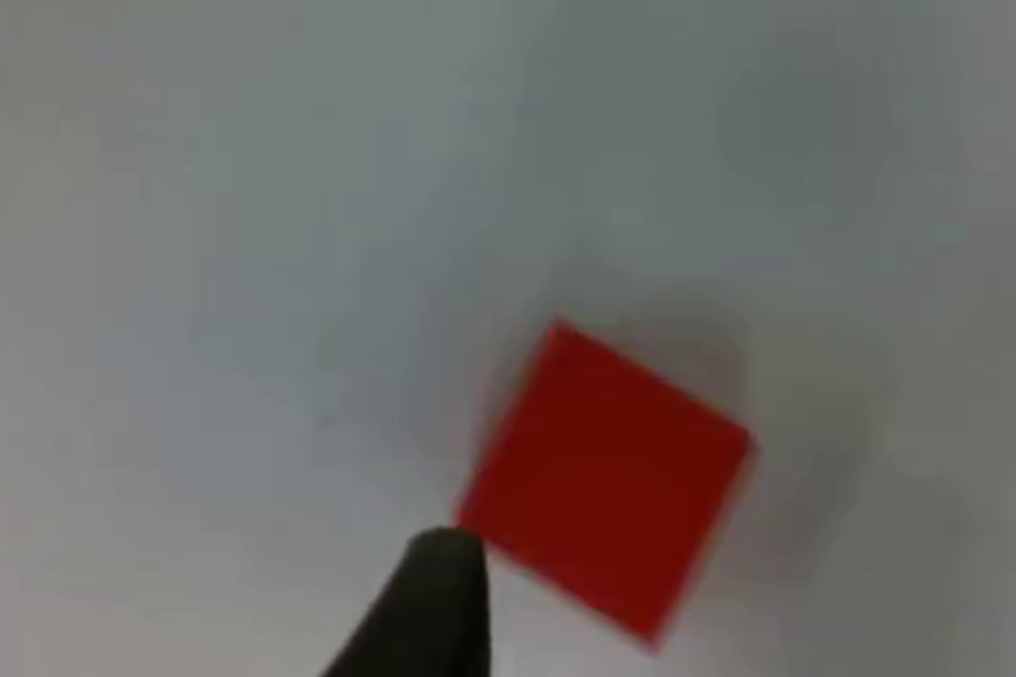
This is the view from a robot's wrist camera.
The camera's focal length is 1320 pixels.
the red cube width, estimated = 5cm
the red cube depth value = 28cm
